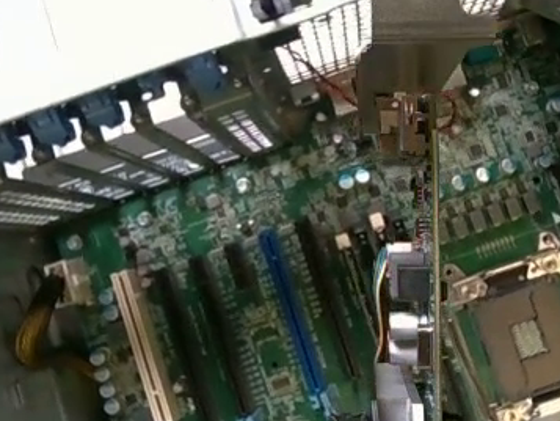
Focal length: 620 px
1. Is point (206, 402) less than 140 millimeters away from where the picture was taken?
no
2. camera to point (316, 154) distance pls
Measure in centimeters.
Roughly 34.7 centimeters from the viewpoint.
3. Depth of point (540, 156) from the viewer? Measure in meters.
0.326 meters, roughly.
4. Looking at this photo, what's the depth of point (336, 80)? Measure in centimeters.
It's about 32.3 centimeters away.
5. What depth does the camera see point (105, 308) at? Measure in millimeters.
353 millimeters or so.
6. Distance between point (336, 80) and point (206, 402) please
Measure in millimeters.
It comes to 187 millimeters.
